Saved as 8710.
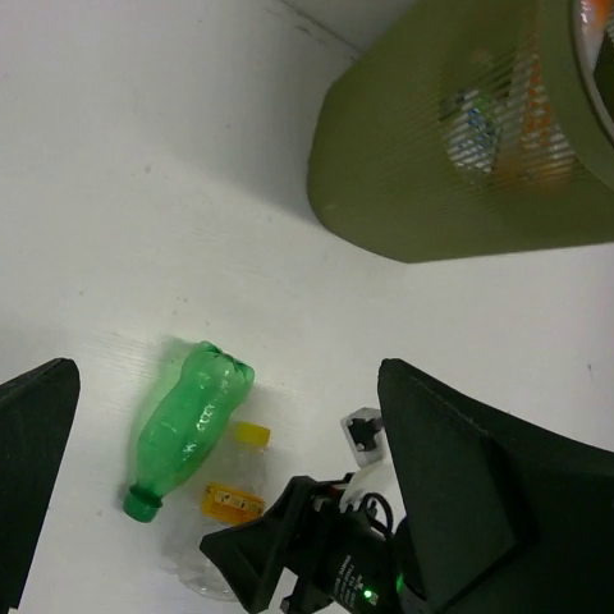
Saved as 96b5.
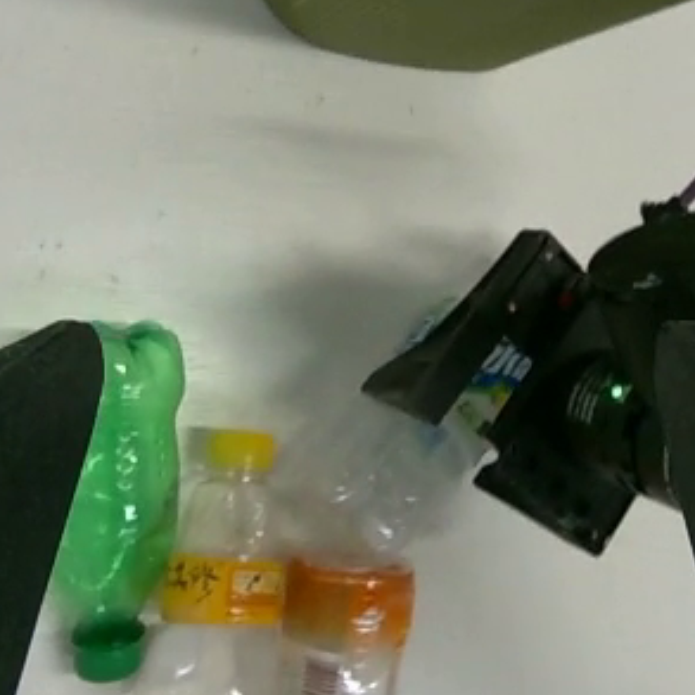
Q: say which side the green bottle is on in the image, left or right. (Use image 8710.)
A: left
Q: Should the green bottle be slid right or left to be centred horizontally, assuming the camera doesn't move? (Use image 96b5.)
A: right
